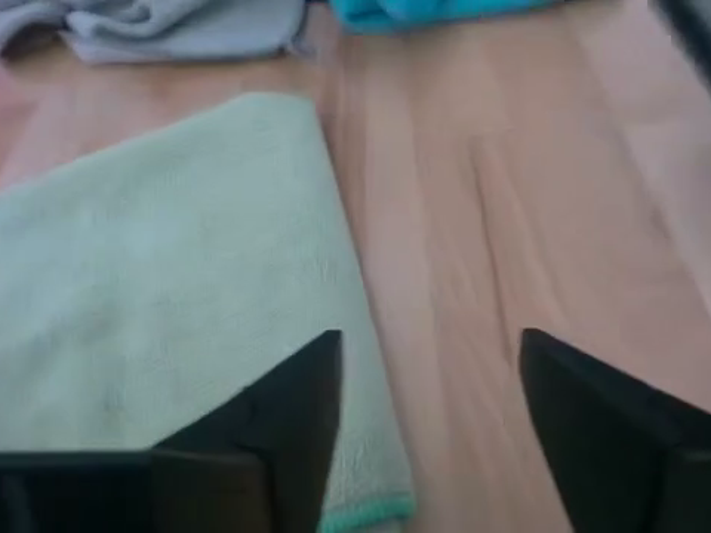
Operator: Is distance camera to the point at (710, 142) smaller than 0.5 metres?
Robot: yep
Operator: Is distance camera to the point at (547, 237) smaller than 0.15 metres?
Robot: nope
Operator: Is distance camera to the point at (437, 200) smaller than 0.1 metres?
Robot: nope
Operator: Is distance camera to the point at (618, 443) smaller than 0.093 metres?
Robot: yep
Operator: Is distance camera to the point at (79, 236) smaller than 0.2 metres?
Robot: nope
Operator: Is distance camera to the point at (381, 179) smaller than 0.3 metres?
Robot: yep
